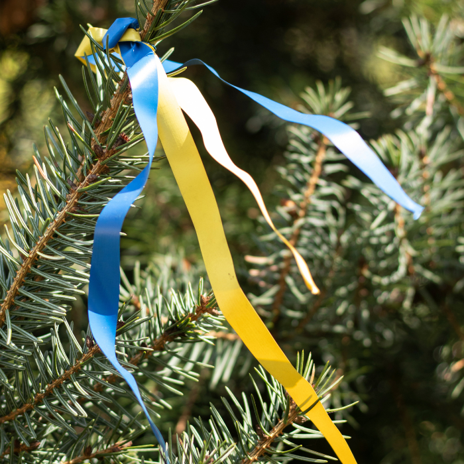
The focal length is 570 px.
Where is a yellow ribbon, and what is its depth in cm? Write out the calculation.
Position in the image: (215, 233)
Edges: (128, 31), (344, 462)
Apparent span = √((344 − 128)² + (462 − 31)²) = 482 px
Physical span ≈ 27.0 cm
Distance = focal length × physical span ÷ apparent span = 570 × 27.0 ÷ 482 = 31.9 cm
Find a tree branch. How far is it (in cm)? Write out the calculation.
Position in the image: (298, 230)
Edges: (273, 323), (323, 137)
Apparent span = √((323 − 273)² + (323 − 137)²) = 193 px
Physical span ≈ 17.4 cm
Distance = focal length × physical span ÷ apparent span = 570 × 17.4 ÷ 193 = 51.4 cm
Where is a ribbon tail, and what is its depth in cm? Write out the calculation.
Position in the image: (115, 224)
Edges: (141, 55), (168, 463)
Apparent span = √((168 − 141)² + (463 − 55)²) = 409 px
Physical span ≈ 21.5 cm
Distance = focal length × physical span ÷ apparent span = 570 × 21.5 ÷ 409 = 30.0 cm
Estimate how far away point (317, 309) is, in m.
0.506
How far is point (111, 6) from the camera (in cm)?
68.4
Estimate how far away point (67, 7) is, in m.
0.661
